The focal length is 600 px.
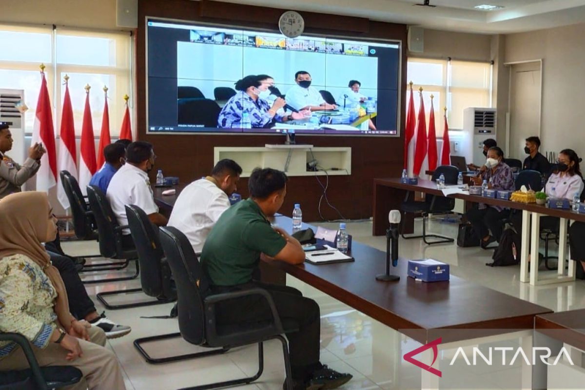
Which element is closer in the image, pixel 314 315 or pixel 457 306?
pixel 457 306

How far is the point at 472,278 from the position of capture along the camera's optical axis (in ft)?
17.7

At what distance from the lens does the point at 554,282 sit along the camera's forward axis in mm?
5262

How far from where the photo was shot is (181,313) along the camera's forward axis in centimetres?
275

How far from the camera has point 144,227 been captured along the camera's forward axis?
3.38 meters

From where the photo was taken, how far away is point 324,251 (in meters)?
3.21

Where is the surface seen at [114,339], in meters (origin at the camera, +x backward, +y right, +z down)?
(-3.77, -1.11, 0.90)

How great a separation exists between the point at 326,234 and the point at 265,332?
977 mm

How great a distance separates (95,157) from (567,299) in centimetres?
538

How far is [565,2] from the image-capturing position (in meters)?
7.69

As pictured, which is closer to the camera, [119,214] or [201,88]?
[119,214]

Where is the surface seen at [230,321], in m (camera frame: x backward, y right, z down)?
(-2.71, -0.28, 0.57)

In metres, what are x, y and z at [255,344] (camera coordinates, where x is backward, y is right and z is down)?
(-3.70, -0.23, 0.92)

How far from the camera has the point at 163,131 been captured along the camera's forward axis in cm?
746

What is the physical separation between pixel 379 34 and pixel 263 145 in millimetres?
2358

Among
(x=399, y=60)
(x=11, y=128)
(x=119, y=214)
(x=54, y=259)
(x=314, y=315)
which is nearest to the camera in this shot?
(x=314, y=315)

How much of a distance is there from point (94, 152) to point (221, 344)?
5.23 meters

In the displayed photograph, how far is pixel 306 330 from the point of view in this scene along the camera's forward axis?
2912mm

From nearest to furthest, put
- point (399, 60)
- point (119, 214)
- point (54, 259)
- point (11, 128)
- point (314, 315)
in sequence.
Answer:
1. point (314, 315)
2. point (54, 259)
3. point (119, 214)
4. point (11, 128)
5. point (399, 60)

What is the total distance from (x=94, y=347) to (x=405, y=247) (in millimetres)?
4893

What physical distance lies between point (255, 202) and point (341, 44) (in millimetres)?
5857

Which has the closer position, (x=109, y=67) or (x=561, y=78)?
(x=109, y=67)

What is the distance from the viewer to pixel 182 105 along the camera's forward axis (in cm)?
751
